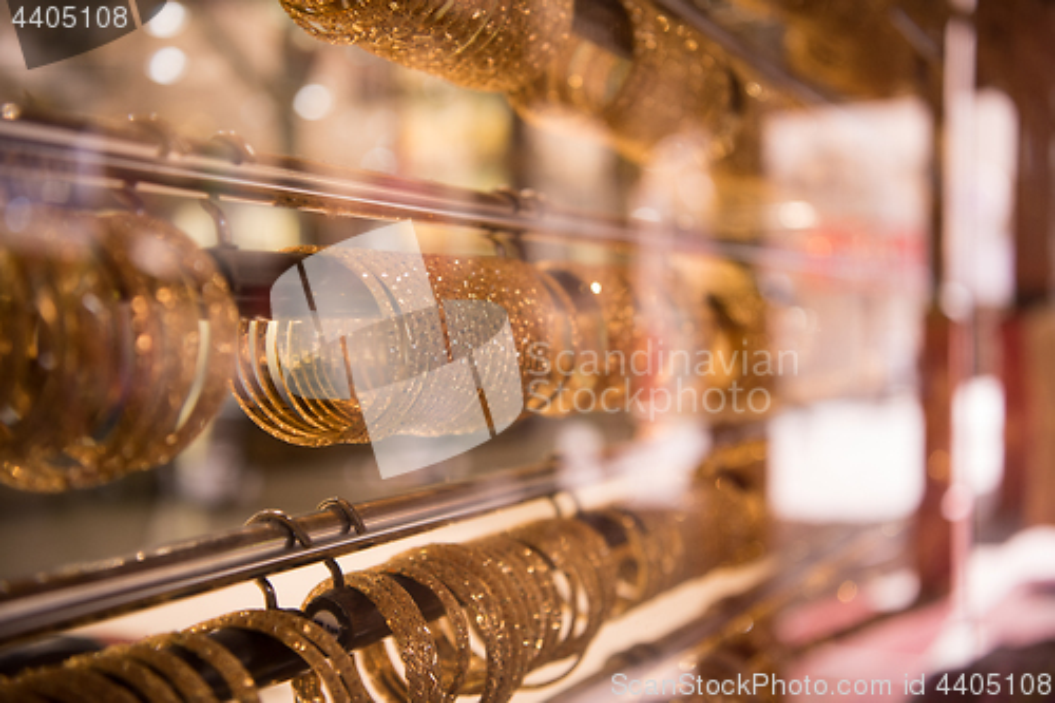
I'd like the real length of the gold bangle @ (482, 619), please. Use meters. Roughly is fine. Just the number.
0.06
